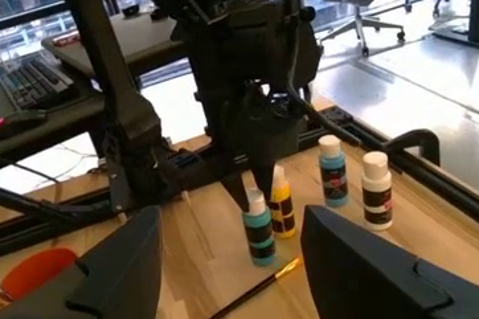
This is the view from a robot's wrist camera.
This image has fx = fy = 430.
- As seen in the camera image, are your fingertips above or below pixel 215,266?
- above
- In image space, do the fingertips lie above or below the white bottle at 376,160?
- below
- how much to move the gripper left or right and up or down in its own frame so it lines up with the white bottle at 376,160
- right 19.9 cm and down 13.7 cm
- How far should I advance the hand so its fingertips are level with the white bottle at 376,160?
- ~36.9 cm
